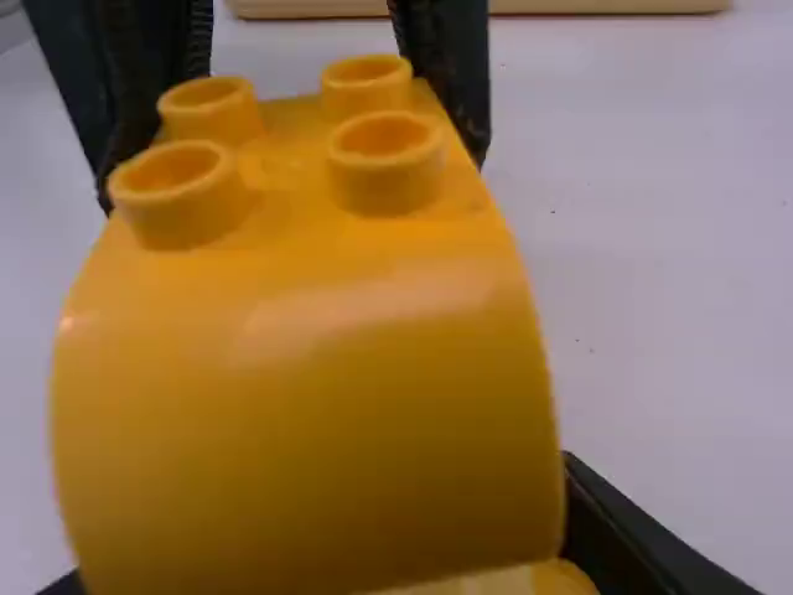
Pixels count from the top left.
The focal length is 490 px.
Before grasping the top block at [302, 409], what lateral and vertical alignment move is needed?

left by 8 mm, then up by 49 mm

